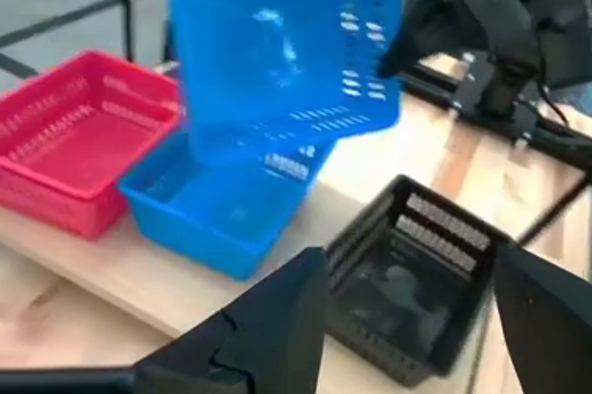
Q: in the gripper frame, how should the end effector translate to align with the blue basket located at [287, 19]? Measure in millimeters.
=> Go 60 millimetres left and 42 millimetres up.
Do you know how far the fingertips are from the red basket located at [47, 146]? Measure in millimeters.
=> Roughly 404 millimetres.
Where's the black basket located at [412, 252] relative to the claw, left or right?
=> Hmm, right.
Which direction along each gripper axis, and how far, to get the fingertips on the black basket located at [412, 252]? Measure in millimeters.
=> It's 32 millimetres right, 158 millimetres down and 307 millimetres forward.
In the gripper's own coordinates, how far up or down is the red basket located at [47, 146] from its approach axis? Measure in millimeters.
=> For the arm to point straight at the red basket located at [47, 146], its up/down shift in the gripper's frame is 57 millimetres down.
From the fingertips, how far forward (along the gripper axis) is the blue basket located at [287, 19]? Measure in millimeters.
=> Still 242 millimetres.
